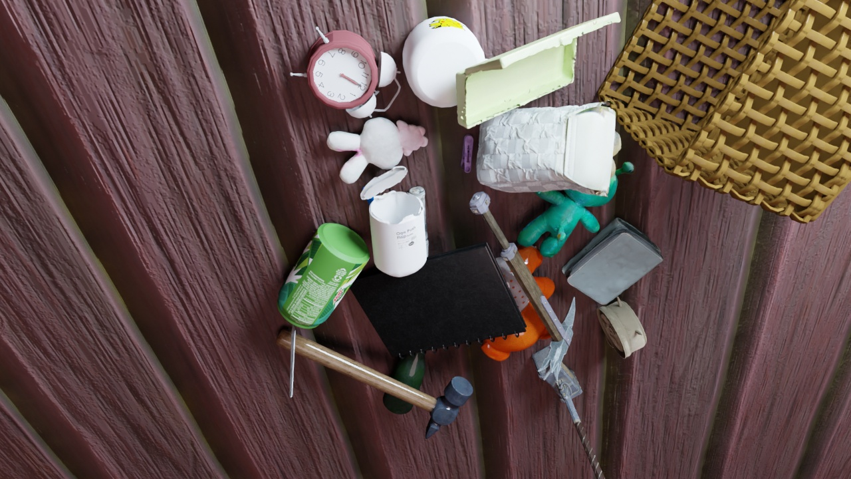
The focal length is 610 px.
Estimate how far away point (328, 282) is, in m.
0.835
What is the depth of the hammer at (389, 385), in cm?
99.5
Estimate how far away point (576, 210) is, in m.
0.832
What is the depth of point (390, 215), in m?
0.790
